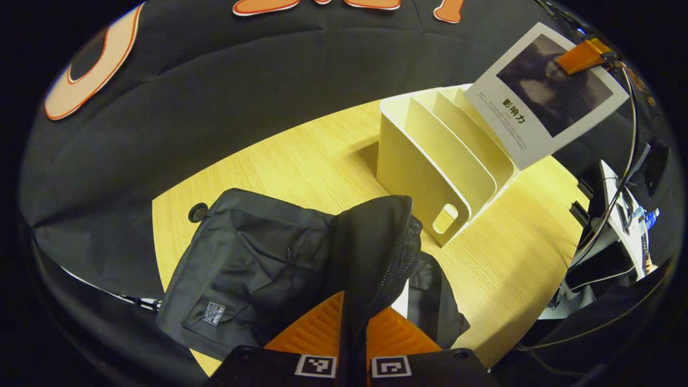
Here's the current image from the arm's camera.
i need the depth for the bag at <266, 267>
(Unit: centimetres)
31.0 cm from the camera.
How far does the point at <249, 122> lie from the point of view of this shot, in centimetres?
Estimated at 49.9 cm.
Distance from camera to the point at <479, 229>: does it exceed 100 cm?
No
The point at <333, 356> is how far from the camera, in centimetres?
Roughly 6.7 cm.
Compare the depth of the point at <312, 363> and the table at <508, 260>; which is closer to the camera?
The point at <312, 363> is in front.
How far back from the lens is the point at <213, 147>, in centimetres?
Looks like 49.4 cm.
